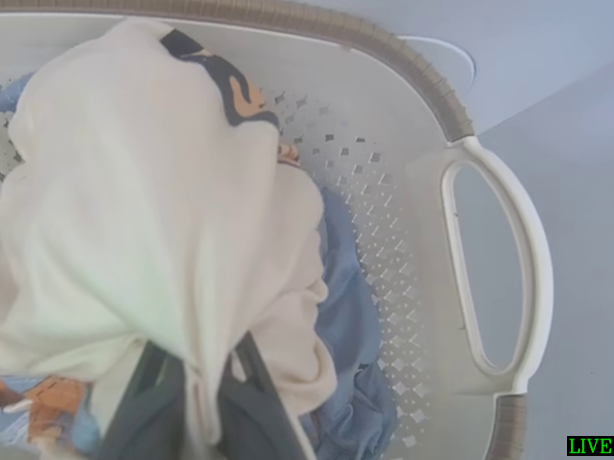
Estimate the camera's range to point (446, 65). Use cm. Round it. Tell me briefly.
The camera is separated from point (446, 65) by 29 centimetres.
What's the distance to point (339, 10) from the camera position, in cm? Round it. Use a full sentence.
In this image, the depth of point (339, 10) is roughly 24 centimetres.
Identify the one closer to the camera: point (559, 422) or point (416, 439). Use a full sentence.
Between point (559, 422) and point (416, 439), the one that comes first in depth is point (416, 439).
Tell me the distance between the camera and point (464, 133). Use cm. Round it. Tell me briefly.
Measured from the camera, point (464, 133) is 24 centimetres away.
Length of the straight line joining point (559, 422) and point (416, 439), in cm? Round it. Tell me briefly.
As the crow flies, point (559, 422) to point (416, 439) is 25 centimetres.
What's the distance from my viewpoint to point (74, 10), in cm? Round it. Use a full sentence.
As far as I can tell, point (74, 10) is 19 centimetres from the camera.
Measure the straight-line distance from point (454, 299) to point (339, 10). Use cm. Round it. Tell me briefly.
Straight-line distance, point (454, 299) to point (339, 10): 14 centimetres.
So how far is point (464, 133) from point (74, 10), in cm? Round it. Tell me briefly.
As the crow flies, point (464, 133) to point (74, 10) is 18 centimetres.
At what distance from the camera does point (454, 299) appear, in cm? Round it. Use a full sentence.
From the viewpoint of this photo, point (454, 299) is 24 centimetres away.
